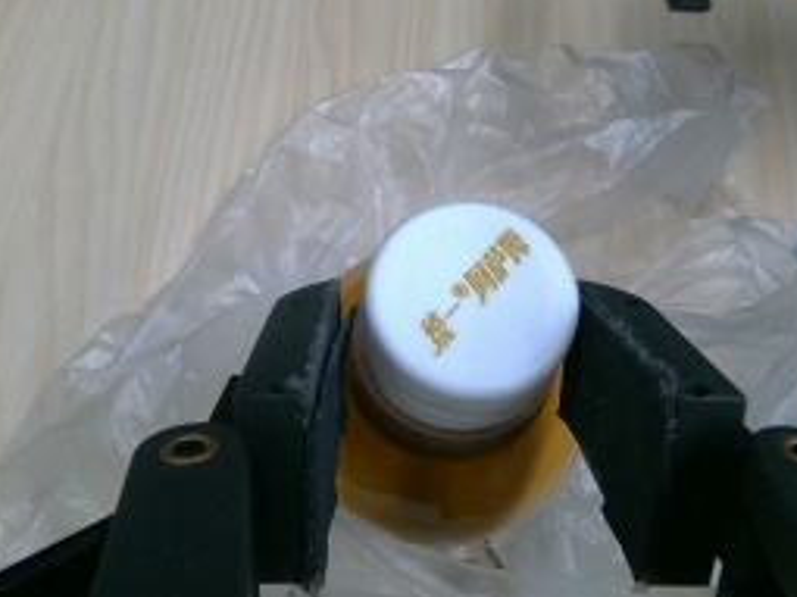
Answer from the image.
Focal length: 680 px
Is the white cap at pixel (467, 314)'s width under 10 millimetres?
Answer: no
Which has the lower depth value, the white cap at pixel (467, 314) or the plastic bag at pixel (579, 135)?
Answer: the white cap
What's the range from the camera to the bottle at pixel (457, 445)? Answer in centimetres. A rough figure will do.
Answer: 9 centimetres
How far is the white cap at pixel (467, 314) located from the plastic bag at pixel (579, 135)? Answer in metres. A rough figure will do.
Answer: 0.21 metres
